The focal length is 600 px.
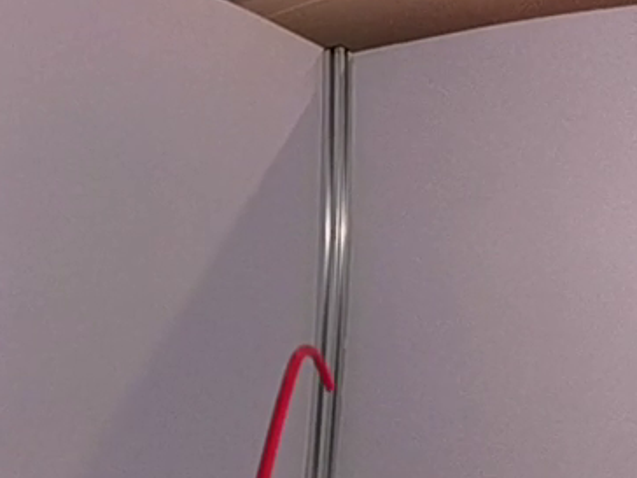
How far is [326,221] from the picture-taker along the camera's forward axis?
82.4 cm

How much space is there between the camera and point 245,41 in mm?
710

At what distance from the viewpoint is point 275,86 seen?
75.1 centimetres

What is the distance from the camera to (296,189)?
0.783 metres

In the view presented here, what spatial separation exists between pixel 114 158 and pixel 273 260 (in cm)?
25.7

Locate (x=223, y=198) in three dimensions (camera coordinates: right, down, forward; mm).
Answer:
(-109, -47, 681)

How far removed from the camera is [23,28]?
48.2 cm

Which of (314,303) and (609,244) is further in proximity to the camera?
(314,303)

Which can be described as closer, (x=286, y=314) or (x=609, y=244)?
(x=609, y=244)

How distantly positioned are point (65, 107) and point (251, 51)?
0.271 meters

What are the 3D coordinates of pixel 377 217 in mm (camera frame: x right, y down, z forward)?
(79, -28, 803)

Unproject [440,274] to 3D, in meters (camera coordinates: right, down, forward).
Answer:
(0.152, 0.042, 0.737)

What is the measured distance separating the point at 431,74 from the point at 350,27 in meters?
2.607

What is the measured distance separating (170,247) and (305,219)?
0.751 ft

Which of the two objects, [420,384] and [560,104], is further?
[420,384]

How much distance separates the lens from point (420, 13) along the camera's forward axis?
9.648ft

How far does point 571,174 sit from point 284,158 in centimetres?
35.5

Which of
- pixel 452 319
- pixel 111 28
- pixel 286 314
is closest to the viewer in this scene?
pixel 111 28

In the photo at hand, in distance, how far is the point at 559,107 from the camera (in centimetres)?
65.7

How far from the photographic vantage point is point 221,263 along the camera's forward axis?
0.678 metres

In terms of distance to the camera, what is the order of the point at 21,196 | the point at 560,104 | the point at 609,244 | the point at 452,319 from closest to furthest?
1. the point at 21,196
2. the point at 609,244
3. the point at 560,104
4. the point at 452,319

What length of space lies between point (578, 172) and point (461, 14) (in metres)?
2.551

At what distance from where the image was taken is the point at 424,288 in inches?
29.49
